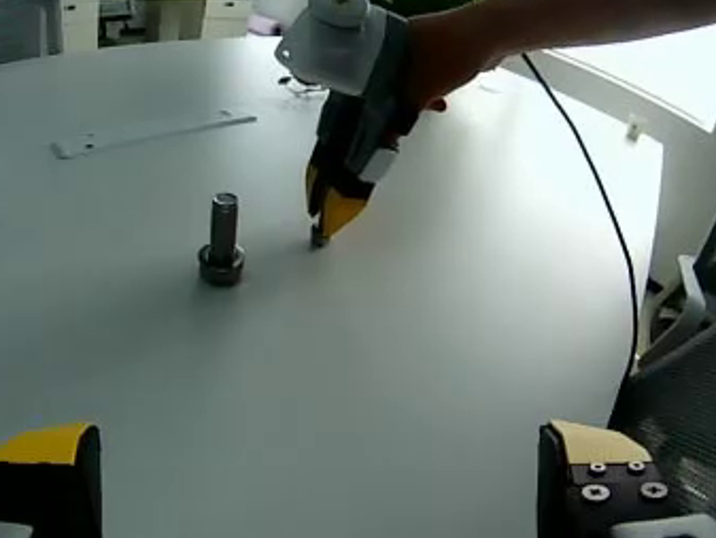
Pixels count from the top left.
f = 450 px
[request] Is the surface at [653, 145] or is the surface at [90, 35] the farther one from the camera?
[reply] the surface at [90, 35]
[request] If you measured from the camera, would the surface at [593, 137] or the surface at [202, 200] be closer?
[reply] the surface at [202, 200]
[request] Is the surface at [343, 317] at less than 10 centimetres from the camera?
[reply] no
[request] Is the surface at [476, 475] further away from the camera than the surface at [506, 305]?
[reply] no
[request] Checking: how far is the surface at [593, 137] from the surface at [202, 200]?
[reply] 115.5 centimetres
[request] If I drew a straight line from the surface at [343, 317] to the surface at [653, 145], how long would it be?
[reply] 163.5 centimetres
